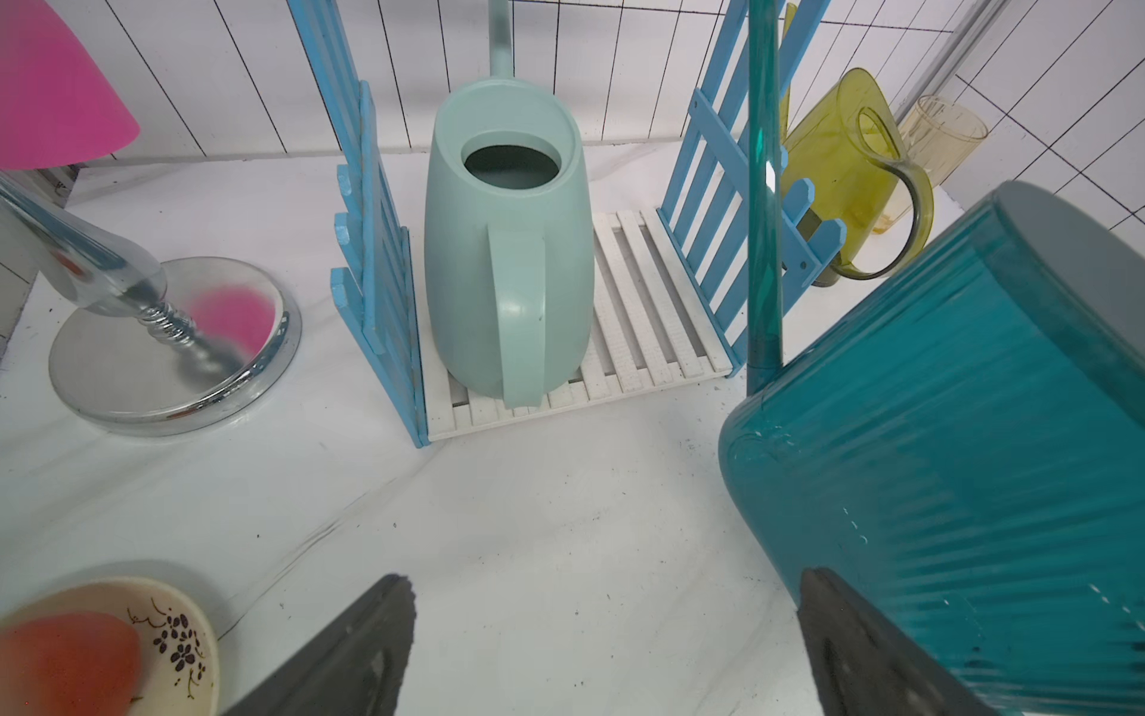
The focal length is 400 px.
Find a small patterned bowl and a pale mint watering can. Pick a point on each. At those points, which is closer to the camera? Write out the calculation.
Small patterned bowl: pixel (176, 690), depth ≈ 21.9 cm
Pale mint watering can: pixel (510, 269), depth ≈ 19.9 cm
Comparison: 19.9 < 21.9
Closer: pale mint watering can
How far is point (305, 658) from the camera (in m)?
0.07
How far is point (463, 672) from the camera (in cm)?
24.7
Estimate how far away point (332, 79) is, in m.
0.20
